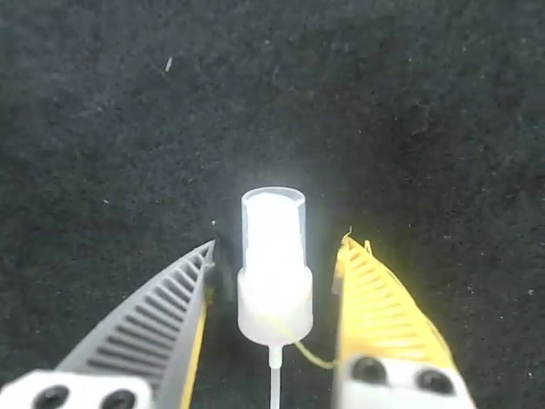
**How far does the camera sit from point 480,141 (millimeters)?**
109 millimeters

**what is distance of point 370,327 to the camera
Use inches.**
4 inches

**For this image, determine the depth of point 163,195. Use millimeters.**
112 millimeters

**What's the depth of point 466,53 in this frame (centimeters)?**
10 centimeters

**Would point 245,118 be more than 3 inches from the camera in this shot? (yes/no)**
Yes

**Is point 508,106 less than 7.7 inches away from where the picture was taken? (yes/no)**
Yes

